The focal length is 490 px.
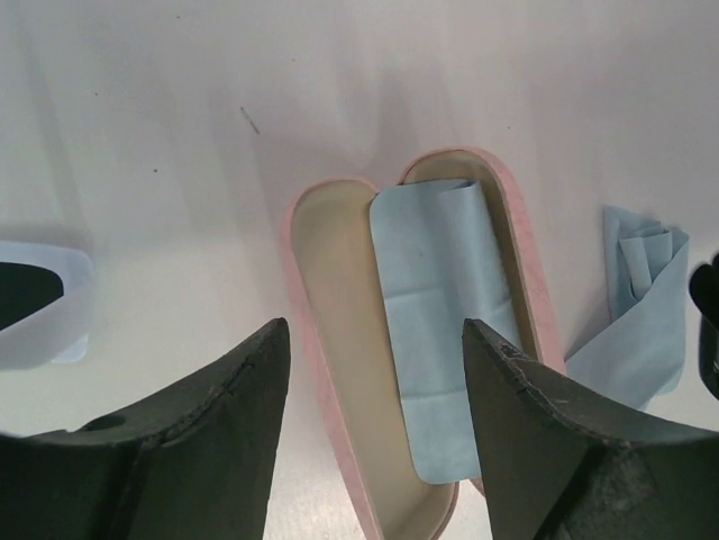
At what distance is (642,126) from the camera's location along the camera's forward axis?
24.7 cm

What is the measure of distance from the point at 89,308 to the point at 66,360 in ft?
0.073

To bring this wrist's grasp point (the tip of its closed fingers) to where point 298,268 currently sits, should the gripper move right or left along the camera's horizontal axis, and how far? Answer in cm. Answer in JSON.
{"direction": "left", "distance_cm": 2.7}

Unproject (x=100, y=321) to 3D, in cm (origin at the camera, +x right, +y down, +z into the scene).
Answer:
(-10.4, 2.1, 19.9)

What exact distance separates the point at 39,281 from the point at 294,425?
0.388ft

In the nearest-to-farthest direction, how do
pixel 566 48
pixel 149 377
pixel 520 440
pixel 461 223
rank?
pixel 520 440 < pixel 461 223 < pixel 149 377 < pixel 566 48

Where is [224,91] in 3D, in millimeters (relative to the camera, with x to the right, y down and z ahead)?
(-56, -74, 204)

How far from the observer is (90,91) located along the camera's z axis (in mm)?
194

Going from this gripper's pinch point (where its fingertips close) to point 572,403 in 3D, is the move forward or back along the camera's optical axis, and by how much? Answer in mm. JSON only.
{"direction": "back", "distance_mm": 69}

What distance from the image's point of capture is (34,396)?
196 millimetres

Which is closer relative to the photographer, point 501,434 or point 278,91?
point 501,434

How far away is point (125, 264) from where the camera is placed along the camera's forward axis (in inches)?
7.88

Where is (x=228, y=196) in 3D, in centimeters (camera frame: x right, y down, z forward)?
(-5.5, -3.1, 20.7)

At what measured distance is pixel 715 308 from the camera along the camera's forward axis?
0.142 m

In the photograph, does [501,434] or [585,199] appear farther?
[585,199]

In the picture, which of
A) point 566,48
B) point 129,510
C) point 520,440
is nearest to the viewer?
point 129,510

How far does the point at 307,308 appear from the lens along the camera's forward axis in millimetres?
176

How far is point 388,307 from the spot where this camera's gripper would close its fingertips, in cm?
6.1

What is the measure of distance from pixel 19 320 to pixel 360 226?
0.451 ft

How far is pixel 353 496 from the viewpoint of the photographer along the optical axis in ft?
0.615

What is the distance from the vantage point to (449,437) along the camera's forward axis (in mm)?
219

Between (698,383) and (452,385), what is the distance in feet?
0.530

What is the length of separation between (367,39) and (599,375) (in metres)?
0.194

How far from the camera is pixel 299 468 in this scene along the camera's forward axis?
0.220 metres

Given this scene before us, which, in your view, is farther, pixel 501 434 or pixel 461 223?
pixel 461 223

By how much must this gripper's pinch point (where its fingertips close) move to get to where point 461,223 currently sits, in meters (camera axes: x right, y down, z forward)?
(0.033, -0.036, 0.028)

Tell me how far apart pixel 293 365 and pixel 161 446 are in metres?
0.156
